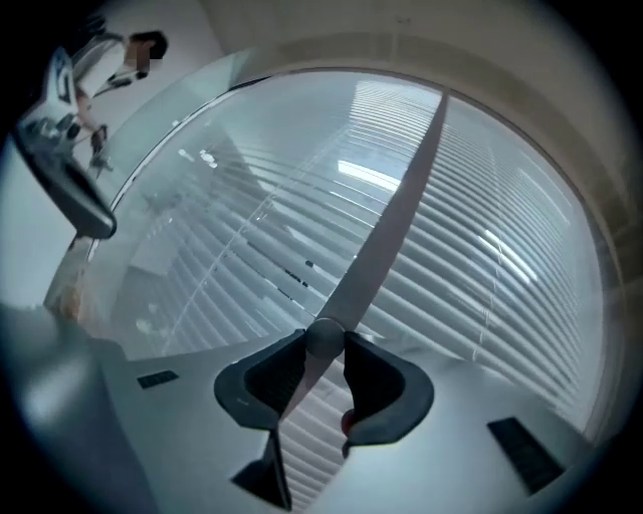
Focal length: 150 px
So how far away from us is the small round knob at (325, 339) in this picture, in cm? Round it. Leave out the unit. 11
Give me the depth of the spot at pixel (281, 259). Use cm. Round it. Leave out the unit. 17
which is deeper the spot at pixel (353, 124) or the spot at pixel (333, 350) spot at pixel (353, 124)
Give the depth of the spot at pixel (249, 286) relative to the camera. Use cm. Round it. Leave out the unit. 16
Could you estimate how far the spot at pixel (388, 236) is from the camera, in cm? Round it. Leave out the unit. 14
